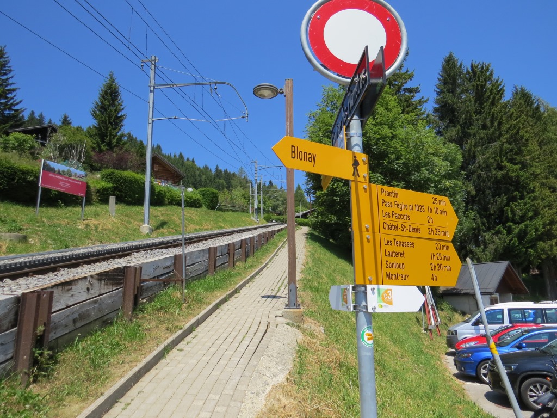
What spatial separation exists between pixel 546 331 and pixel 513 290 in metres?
22.0

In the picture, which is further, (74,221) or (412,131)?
(412,131)

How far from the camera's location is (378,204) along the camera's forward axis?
2.31 m

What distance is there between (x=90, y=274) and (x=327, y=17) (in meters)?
4.58

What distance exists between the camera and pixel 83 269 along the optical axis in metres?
9.24

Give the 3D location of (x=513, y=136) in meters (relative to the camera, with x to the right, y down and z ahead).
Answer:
(22.97, -7.04, 35.91)

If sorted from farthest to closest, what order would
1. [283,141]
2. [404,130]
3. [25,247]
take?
[404,130]
[25,247]
[283,141]

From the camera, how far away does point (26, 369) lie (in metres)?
3.75

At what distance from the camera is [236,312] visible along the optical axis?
8117 mm

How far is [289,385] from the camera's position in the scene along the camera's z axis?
4402 mm

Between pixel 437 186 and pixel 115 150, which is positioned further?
pixel 115 150

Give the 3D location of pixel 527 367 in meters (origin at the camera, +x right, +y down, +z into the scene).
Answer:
(5.40, 3.42, 7.96)

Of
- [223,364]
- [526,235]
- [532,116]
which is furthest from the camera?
[532,116]

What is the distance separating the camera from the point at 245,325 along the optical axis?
23.3 ft

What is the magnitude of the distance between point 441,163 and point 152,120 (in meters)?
20.7

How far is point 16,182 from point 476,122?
39.5 m

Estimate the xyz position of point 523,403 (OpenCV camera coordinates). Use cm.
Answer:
(531, 420, 796)

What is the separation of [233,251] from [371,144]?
53.8 ft

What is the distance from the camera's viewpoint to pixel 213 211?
41281 mm

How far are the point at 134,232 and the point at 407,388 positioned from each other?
17929mm

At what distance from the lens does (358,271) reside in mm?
2135

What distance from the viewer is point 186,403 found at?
4.04 metres
